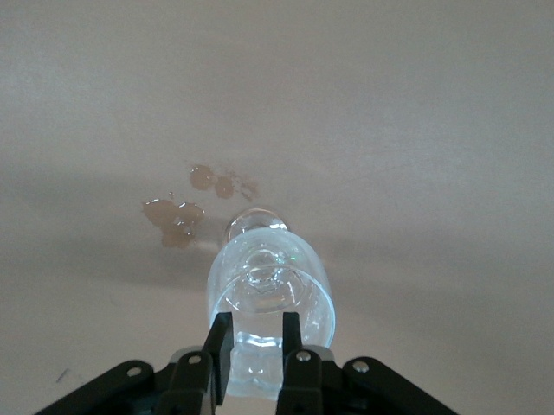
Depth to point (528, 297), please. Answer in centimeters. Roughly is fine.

40 cm

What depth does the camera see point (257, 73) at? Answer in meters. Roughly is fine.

0.34 m

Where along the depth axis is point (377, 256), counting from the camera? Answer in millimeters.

374 mm

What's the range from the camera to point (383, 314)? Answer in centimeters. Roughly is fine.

38 cm

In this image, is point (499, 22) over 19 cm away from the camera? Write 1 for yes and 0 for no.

1

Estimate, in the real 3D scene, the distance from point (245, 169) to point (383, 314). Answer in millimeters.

228 mm

